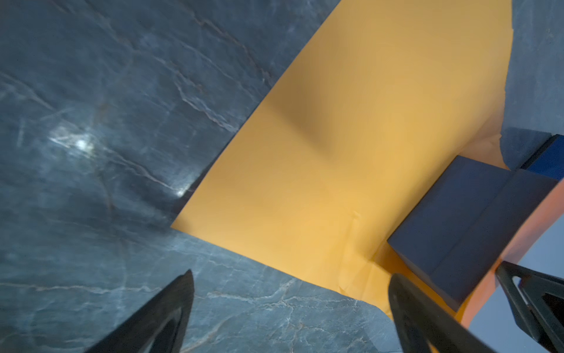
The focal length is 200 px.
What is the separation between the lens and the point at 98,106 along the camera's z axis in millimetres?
79

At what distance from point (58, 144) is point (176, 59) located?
5.6 centimetres

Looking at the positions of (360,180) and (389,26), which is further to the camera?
(360,180)

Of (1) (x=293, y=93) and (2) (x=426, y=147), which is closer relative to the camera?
(1) (x=293, y=93)

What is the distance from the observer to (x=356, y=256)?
214 mm

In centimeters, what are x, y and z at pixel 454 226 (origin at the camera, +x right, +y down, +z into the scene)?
(16.7, 4.9, 19.7)

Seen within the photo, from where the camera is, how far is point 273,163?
12.4 centimetres

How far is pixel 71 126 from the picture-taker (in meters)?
0.08

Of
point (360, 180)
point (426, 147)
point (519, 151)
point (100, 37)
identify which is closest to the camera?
point (100, 37)

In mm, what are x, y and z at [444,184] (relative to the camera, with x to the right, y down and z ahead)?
(177, 11, 222)

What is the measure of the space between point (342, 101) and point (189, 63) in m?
0.09

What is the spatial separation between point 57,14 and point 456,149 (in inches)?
12.20

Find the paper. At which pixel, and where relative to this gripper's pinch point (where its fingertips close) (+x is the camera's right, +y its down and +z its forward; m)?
(351,137), offset (0.049, -0.075, 0.051)

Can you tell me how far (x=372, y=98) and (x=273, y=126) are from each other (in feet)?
0.25

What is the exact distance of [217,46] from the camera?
0.09 m

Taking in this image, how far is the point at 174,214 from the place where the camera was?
109 mm

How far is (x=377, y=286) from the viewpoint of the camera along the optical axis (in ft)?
0.89

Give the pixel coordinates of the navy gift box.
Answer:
(457, 220)

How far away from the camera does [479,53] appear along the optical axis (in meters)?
0.17
